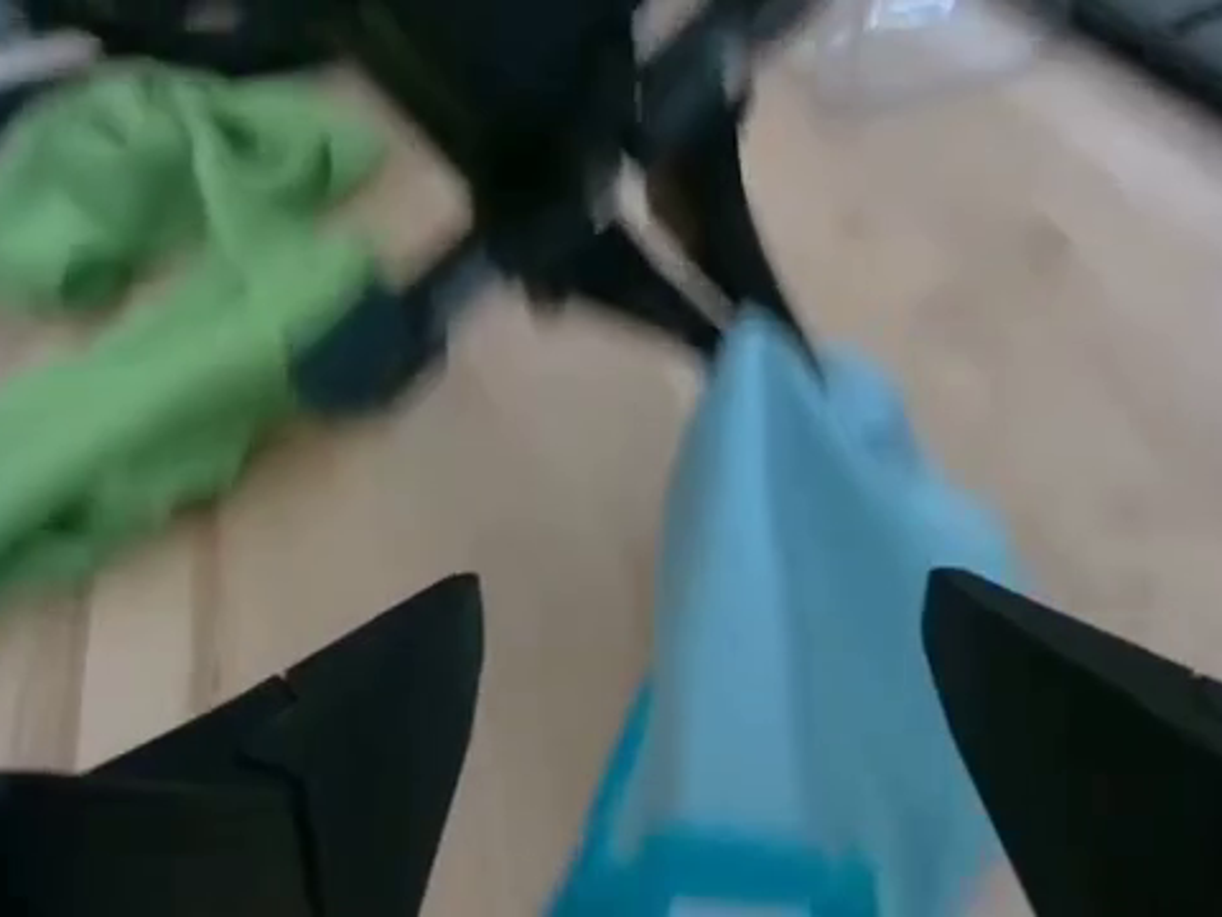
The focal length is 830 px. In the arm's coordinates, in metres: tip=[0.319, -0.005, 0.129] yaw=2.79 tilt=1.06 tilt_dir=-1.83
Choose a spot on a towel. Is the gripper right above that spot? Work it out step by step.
Towel: at (798, 612)
Where the gripper would land: (729, 775)
Error right in the image ≈ 0.017 m
Error up in the image ≈ 0.037 m
Image right, in the arm's axes = (cos(yaw), sin(yaw)) = (cos(2.79), sin(2.79)) = (-0.939, 0.344)
Image up, in the arm's axes = (-sin(yaw), cos(yaw)) = (-0.344, -0.939)
Move = error right × image right + error up × image up = 0.017 × (-0.939, 0.344) + 0.037 × (-0.344, -0.939) = (-0.029, -0.029) m
New position = tip + move = (0.319, -0.005) + (-0.029, -0.029) = (0.290, -0.034) m
Length of the move = √((-0.029)² + (-0.029)²) = 0.041 m
Lined up (within 0.02 m)? 0.041 ≥ 0.02, so no
